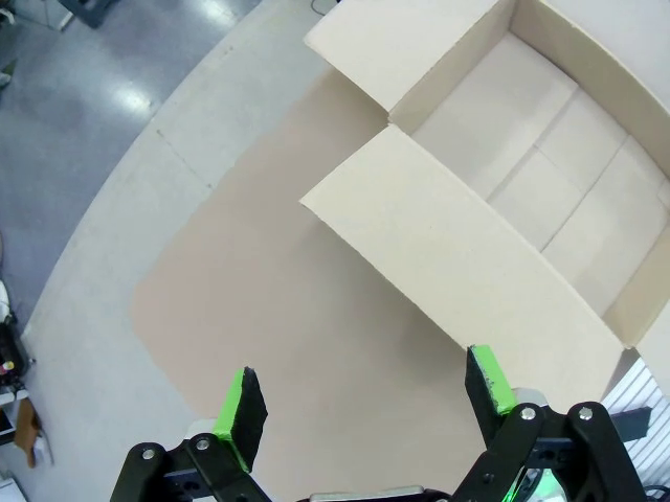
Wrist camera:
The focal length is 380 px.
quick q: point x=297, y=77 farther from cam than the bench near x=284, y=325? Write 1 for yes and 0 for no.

1

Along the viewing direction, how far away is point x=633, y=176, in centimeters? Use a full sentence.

Point x=633, y=176 lies at roughly 38.6 cm from the camera.

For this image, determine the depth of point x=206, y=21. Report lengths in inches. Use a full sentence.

Along the camera's viewing axis, point x=206, y=21 is 61.8 in out.

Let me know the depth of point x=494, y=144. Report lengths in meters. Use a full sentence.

Relative to the camera, point x=494, y=144 sits at a depth of 0.432 m.

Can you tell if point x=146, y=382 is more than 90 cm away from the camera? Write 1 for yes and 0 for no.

1

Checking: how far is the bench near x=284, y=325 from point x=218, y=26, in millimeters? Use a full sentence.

A string stretched from the bench near x=284, y=325 to point x=218, y=26 would measure 1684 mm.

